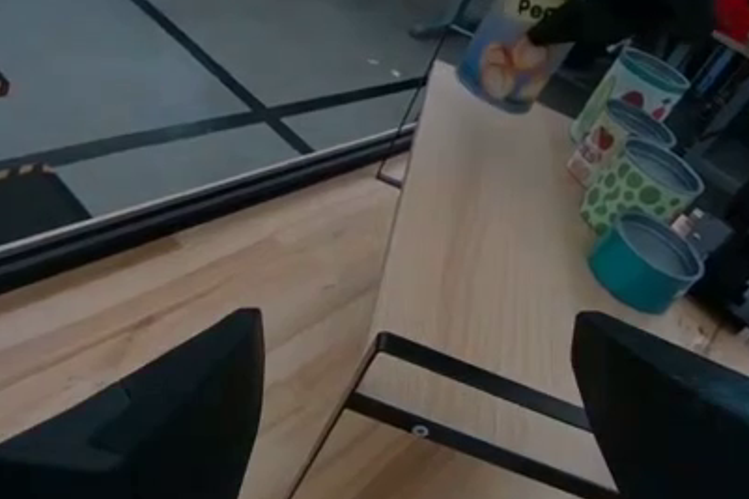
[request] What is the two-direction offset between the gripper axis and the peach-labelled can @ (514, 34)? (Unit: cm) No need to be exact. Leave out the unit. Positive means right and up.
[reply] [9, 4]
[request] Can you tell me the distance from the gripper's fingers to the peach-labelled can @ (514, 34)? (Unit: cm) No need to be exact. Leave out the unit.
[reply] 36
